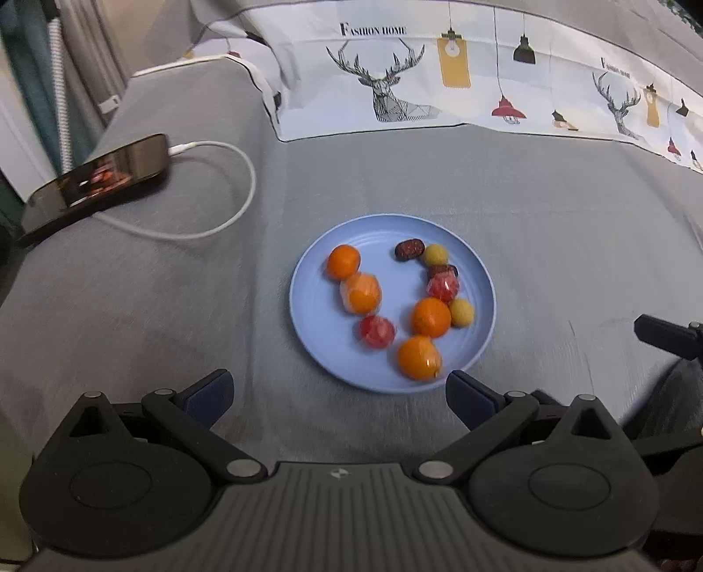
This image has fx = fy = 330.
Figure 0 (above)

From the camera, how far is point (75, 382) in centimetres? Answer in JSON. {"result_cm": 13.9}
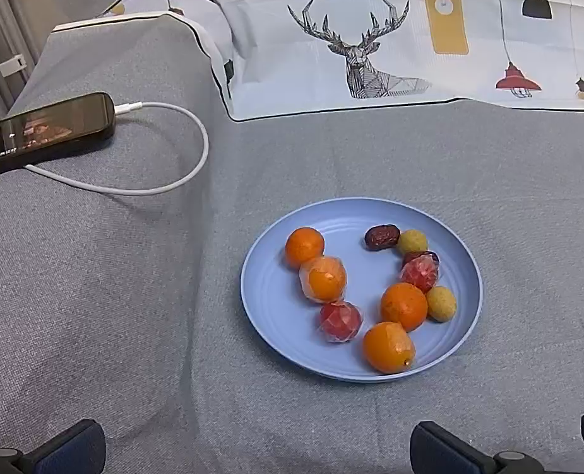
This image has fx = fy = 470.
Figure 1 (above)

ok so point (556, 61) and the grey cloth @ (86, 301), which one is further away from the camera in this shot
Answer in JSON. {"result": "point (556, 61)"}
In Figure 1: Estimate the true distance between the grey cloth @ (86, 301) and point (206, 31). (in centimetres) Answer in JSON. {"result_cm": 47.4}
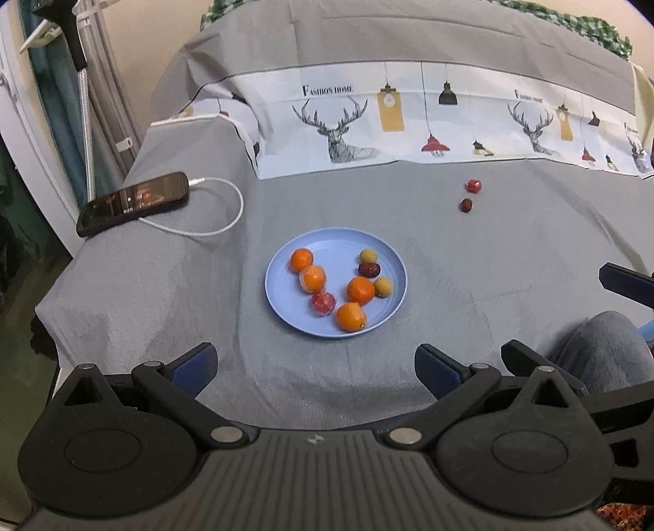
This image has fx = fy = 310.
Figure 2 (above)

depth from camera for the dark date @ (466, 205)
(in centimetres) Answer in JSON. {"result_cm": 52.4}
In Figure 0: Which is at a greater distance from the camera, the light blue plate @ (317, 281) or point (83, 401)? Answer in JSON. {"result": "light blue plate @ (317, 281)"}
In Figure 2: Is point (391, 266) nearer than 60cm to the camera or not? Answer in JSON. {"result": true}
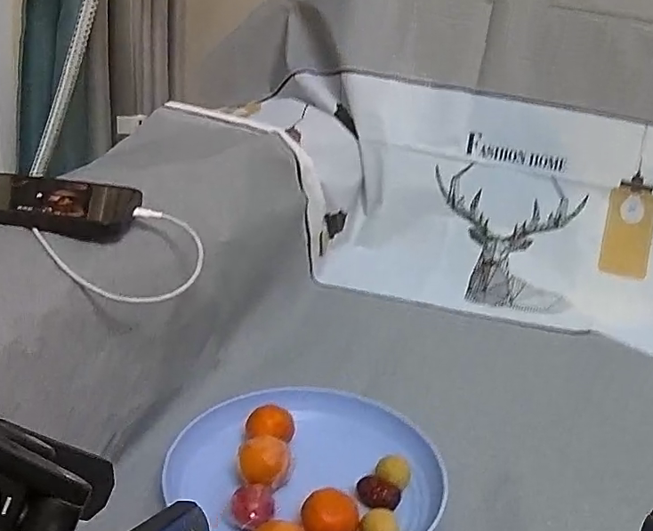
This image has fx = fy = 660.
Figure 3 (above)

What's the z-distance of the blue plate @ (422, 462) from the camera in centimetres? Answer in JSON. {"result_cm": 46.3}
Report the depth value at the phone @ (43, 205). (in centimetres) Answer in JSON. {"result_cm": 48.9}
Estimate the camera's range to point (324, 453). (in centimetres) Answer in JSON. {"result_cm": 48.4}
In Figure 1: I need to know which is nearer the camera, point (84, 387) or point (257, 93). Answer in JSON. {"result": "point (84, 387)"}
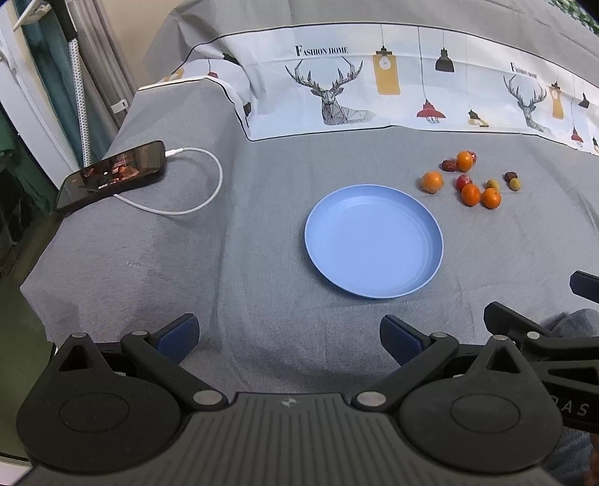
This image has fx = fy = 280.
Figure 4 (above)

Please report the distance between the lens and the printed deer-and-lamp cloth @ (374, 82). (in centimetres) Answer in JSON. {"result_cm": 57.2}
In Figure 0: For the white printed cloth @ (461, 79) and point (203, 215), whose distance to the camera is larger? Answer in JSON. {"result": "white printed cloth @ (461, 79)"}
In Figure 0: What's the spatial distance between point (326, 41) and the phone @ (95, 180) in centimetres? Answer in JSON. {"result_cm": 48.4}
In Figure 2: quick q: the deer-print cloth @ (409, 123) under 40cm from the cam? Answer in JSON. {"result": false}
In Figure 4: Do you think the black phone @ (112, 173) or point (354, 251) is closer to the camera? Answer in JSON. {"result": "black phone @ (112, 173)"}
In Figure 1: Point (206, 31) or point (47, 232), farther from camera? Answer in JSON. {"result": "point (206, 31)"}
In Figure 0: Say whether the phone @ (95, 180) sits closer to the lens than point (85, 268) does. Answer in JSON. {"result": false}
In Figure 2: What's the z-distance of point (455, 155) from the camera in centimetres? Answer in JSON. {"result_cm": 66.8}
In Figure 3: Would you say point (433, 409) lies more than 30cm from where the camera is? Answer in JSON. {"result": true}
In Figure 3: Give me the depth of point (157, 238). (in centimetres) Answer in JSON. {"result_cm": 51.7}
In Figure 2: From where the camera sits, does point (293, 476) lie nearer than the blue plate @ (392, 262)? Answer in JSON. {"result": true}
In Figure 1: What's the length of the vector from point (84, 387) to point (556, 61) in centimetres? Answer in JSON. {"result_cm": 80.7}
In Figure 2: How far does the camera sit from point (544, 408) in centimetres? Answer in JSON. {"result_cm": 5.8}
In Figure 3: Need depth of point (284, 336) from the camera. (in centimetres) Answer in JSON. {"result_cm": 66.2}
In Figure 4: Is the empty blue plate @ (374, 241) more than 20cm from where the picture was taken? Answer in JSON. {"result": true}
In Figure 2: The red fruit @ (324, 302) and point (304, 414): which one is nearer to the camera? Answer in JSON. {"result": "point (304, 414)"}
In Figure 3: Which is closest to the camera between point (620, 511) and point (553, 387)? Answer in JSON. {"result": "point (620, 511)"}
